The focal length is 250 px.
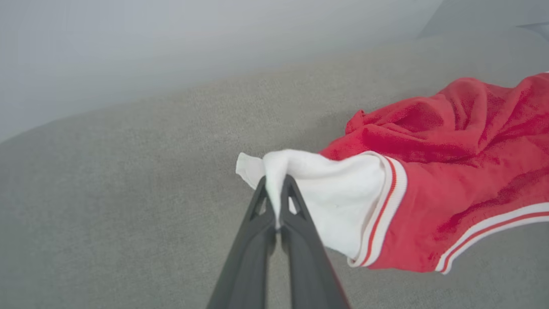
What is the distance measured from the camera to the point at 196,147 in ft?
1.080

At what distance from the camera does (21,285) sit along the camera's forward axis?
266mm

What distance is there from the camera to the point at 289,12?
0.464 metres

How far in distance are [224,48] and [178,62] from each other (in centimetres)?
9.6

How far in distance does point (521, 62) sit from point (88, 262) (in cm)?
78.6

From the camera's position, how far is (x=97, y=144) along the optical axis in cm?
32.8

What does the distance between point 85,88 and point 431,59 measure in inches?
25.56

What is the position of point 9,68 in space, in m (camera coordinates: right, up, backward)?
(-0.424, 0.137, -0.375)

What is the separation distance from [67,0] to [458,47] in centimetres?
65.2

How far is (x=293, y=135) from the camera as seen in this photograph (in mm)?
342

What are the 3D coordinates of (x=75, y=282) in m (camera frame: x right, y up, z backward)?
(-0.213, -0.138, -0.268)

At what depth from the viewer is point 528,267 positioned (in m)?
0.311

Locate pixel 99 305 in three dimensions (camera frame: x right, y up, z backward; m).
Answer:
(-0.182, -0.157, -0.261)

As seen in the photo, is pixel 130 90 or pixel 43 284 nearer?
pixel 43 284

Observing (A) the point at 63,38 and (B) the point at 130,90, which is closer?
(A) the point at 63,38

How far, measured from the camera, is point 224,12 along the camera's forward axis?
16.45 inches

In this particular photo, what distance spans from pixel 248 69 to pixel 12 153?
42.5 cm

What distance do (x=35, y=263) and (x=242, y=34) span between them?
0.457 metres

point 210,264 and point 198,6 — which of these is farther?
point 198,6

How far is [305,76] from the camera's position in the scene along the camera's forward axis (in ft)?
1.282

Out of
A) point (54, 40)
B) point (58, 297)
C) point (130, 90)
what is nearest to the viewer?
point (58, 297)

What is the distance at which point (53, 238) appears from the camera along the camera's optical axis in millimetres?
284

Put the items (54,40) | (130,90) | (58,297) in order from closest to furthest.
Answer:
(58,297) → (54,40) → (130,90)
